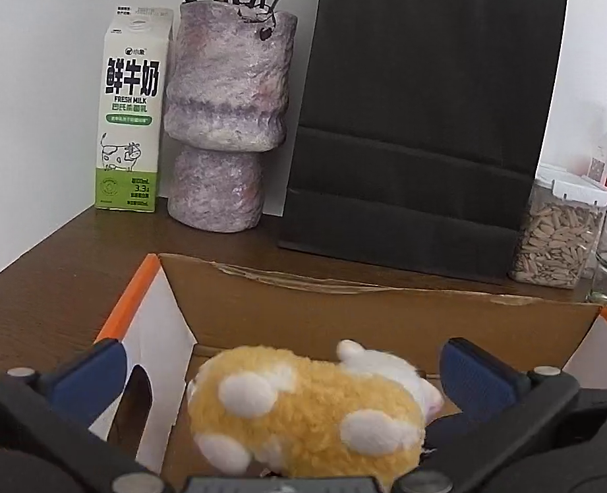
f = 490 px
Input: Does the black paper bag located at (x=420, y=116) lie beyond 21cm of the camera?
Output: yes
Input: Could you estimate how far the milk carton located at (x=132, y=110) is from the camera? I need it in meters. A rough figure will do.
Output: It's 0.49m away.
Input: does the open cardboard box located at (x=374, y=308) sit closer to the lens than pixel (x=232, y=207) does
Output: yes
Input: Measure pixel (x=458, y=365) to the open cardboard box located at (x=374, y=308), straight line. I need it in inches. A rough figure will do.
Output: That's roughly 7in.
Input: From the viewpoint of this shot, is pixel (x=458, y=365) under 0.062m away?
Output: no
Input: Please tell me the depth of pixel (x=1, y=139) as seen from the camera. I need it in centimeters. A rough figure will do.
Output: Maybe 62cm.
